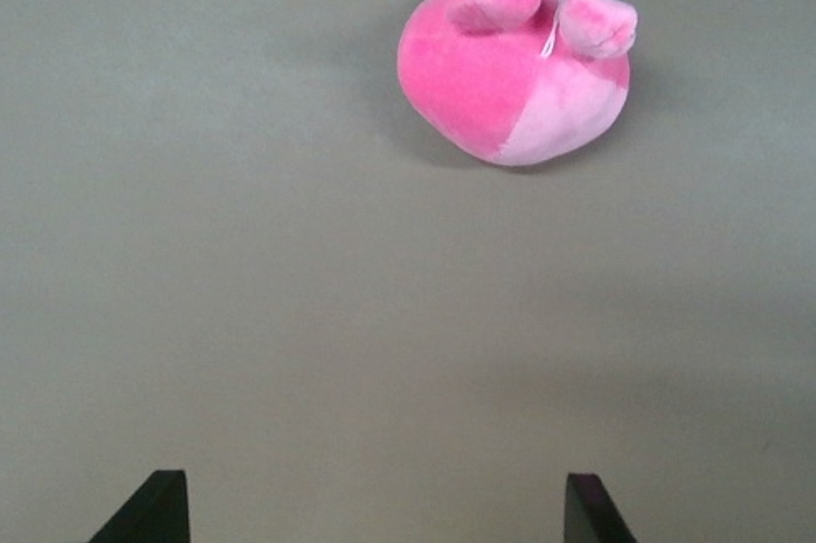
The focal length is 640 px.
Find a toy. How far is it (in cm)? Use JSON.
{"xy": [514, 63], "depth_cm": 43.8}
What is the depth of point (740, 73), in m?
0.56
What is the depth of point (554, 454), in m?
0.63
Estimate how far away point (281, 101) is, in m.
0.59
